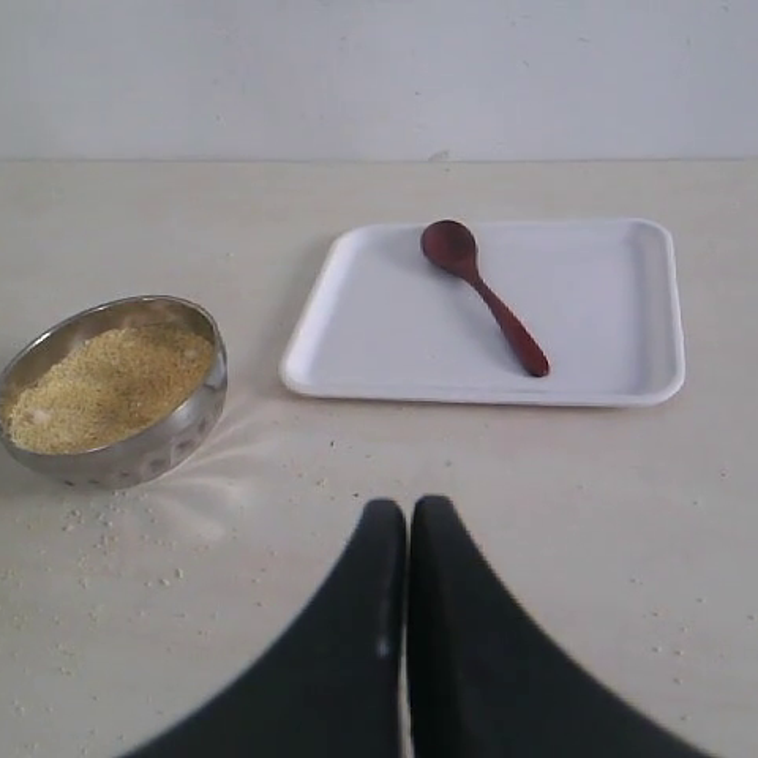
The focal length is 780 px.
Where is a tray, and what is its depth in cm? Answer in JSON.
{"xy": [389, 330], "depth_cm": 55.4}
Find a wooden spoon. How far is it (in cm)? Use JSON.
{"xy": [449, 245], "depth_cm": 60.6}
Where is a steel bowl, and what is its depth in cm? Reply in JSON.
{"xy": [153, 450], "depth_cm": 43.2}
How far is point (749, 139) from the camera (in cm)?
64.3
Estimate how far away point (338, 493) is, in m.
0.455
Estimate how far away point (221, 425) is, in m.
0.511
